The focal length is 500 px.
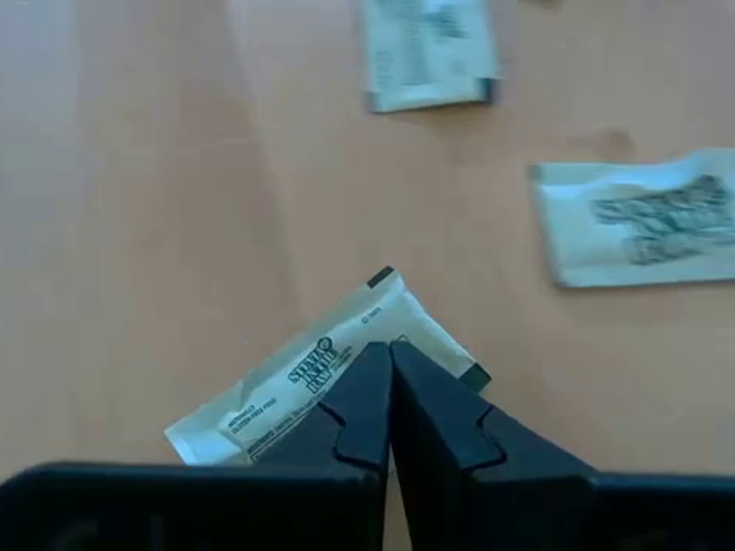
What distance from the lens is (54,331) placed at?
0.330ft

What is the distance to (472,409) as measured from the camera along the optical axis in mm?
74

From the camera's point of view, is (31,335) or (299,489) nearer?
(299,489)

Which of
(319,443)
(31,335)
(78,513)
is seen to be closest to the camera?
(78,513)

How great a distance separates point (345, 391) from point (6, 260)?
8.5 centimetres

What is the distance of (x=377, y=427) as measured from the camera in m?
0.068

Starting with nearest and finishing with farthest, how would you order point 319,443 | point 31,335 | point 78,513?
point 78,513 → point 319,443 → point 31,335

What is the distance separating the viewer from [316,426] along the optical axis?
6.7 cm

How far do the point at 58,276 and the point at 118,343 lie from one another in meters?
0.022

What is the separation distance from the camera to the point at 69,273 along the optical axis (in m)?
0.105

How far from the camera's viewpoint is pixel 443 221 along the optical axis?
0.372ft

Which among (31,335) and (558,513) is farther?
(31,335)

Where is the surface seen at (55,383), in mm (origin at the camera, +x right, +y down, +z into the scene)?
(-65, 22, 97)

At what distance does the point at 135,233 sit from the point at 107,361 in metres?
0.029

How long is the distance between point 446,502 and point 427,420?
0.036 feet

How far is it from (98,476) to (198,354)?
0.070 m

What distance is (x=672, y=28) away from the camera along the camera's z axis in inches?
5.27

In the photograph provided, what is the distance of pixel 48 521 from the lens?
1.32 inches

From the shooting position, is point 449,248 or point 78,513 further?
point 449,248

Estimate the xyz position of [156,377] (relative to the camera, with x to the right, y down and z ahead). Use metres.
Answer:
(-0.044, 0.021, 0.099)

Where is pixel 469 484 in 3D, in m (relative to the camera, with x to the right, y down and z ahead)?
(0.011, 0.024, 0.057)

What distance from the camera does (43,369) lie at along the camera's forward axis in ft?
0.320
